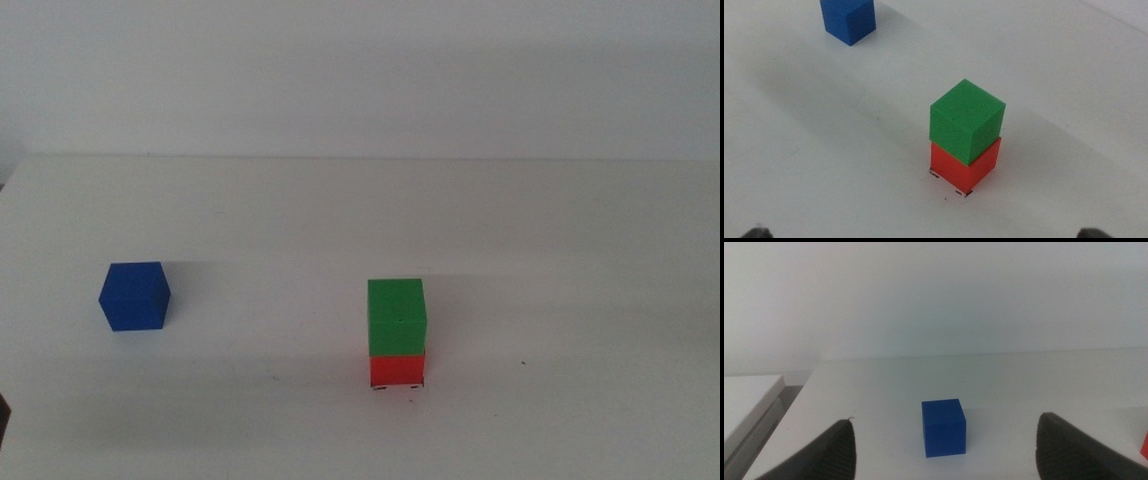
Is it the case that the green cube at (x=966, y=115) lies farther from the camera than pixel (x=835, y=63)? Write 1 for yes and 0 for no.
0

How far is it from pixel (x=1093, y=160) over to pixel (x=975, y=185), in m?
0.136

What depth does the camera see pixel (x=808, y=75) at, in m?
0.600

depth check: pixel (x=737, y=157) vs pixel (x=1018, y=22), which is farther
pixel (x=1018, y=22)

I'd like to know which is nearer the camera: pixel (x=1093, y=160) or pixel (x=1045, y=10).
pixel (x=1093, y=160)

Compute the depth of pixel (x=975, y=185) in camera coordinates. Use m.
0.504

